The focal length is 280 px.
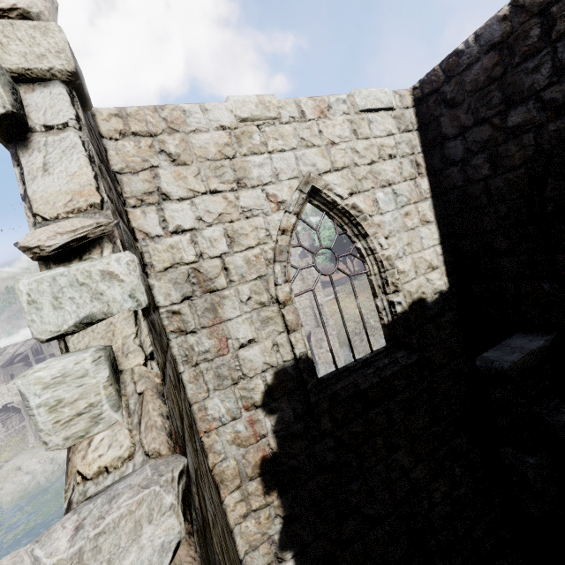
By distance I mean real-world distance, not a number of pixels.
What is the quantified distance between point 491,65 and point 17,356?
212ft

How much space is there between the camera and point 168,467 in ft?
3.57

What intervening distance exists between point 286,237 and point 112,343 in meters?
2.86

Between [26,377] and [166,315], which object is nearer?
[26,377]

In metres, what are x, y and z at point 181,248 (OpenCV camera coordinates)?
(-1.27, -0.43, 3.54)

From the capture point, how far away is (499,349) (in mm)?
4203

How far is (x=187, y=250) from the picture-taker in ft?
11.7

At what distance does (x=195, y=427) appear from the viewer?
3.20 meters

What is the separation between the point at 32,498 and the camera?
22922mm

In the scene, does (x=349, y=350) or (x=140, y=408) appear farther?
(x=349, y=350)

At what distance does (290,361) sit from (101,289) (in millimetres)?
2853

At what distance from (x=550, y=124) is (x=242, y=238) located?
4.24 m

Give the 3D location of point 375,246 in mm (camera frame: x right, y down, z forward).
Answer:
(1521, -584, 4613)

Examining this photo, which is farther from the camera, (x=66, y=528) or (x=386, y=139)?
(x=386, y=139)

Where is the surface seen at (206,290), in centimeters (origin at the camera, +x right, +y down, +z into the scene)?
(-98, 11, 362)

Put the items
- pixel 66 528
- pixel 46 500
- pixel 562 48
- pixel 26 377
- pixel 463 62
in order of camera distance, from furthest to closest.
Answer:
pixel 46 500, pixel 463 62, pixel 562 48, pixel 26 377, pixel 66 528

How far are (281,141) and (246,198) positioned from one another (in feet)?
3.43

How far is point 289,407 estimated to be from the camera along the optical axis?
3.93 meters

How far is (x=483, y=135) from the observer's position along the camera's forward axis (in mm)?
4328

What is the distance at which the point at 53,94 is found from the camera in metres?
1.86

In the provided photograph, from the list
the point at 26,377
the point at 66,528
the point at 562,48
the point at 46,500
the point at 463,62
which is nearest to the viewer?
the point at 66,528

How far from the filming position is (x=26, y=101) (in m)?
1.81

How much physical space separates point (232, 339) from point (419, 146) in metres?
4.75
